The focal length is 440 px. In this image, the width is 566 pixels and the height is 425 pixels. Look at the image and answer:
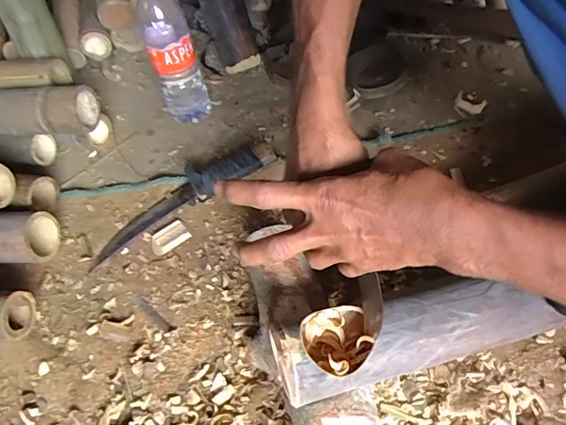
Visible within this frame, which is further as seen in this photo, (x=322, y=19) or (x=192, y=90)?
(x=192, y=90)

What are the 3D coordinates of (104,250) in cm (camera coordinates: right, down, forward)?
(-23.7, 5.1, 60.3)

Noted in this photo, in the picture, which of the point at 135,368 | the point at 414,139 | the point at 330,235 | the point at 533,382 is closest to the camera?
the point at 330,235

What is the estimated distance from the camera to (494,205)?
0.267m

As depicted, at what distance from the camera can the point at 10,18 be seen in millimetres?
681

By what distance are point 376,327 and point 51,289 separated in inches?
16.56

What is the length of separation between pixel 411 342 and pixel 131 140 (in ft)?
1.795

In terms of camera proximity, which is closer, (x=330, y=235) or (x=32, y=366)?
(x=330, y=235)

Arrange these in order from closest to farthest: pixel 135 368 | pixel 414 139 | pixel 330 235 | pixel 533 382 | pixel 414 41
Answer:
pixel 330 235 < pixel 533 382 < pixel 135 368 < pixel 414 139 < pixel 414 41

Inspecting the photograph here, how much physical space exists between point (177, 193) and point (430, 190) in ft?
1.414

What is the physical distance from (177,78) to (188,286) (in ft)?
1.018

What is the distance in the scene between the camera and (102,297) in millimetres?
567

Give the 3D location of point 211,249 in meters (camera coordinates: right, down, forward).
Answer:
(-0.094, 0.048, 0.591)

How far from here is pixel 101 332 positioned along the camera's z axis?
0.533 meters

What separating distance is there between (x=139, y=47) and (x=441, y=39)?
1.880 ft

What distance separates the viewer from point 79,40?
78.3cm

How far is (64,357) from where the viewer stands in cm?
52.6

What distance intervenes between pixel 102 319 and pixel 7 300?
10.2 cm

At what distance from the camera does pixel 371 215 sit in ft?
1.011

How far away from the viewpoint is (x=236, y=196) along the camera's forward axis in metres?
0.341

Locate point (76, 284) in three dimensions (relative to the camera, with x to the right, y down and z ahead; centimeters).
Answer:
(-26.4, 9.2, 58.2)

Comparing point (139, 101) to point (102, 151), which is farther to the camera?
point (139, 101)

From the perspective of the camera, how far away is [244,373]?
1.600 ft
